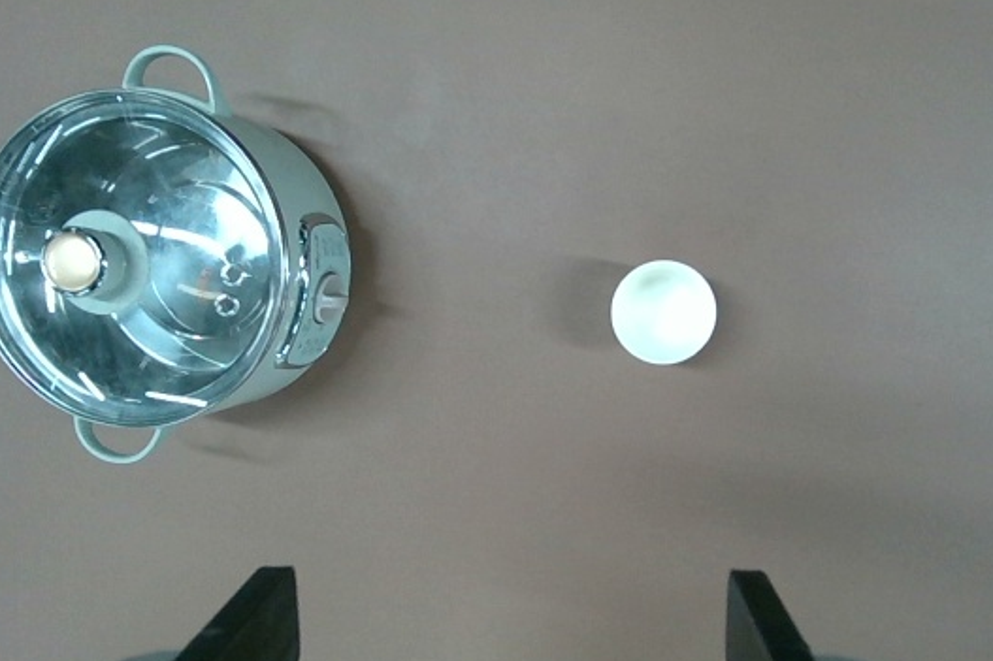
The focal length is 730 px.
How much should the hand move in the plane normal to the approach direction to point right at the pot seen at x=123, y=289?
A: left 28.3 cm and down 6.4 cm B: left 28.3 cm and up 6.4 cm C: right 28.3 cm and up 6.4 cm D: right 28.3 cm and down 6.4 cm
B: left 28.3 cm and up 6.4 cm
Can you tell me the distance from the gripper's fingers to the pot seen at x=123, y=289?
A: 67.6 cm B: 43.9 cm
B: 43.9 cm
